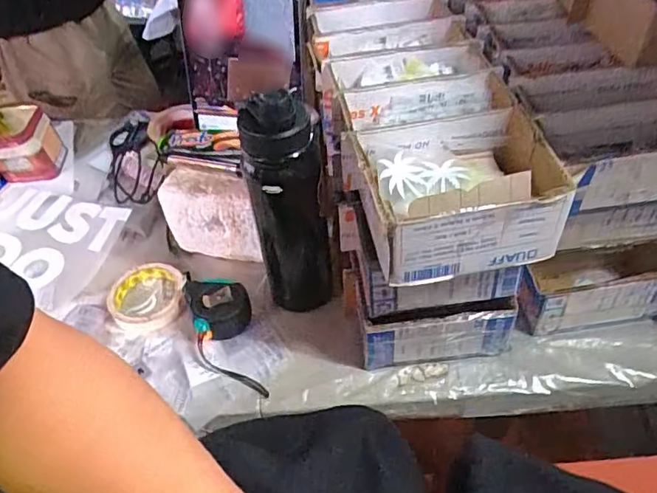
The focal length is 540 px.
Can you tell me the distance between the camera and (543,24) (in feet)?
2.087

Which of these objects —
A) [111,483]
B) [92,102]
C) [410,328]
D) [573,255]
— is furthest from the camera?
[92,102]

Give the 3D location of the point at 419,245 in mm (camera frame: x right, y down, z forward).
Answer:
(73, -1, 435)

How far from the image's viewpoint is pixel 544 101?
55.1cm

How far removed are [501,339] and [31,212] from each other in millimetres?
676

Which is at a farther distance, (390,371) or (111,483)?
(390,371)

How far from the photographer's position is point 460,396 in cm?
56.8

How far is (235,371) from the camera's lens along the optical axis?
1.945 feet

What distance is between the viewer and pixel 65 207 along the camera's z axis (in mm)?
822

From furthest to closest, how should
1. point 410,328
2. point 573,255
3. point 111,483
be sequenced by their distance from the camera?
point 573,255
point 410,328
point 111,483

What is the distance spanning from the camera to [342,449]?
375mm

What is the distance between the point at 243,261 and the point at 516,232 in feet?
1.231

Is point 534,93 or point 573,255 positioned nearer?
point 534,93

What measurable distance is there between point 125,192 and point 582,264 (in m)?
0.643

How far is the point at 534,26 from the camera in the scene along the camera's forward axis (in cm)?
63.0

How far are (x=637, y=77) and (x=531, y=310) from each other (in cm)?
26.0

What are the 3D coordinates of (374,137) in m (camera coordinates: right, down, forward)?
(0.044, -0.103, 0.514)

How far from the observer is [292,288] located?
27.74 inches

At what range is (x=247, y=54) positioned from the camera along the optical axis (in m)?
0.682

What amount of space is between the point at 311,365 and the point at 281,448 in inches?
8.31

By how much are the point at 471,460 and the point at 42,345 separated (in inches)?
10.54

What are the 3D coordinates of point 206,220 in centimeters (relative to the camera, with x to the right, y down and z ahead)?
(-15.3, -3.3, 67.5)

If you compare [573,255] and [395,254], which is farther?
[573,255]
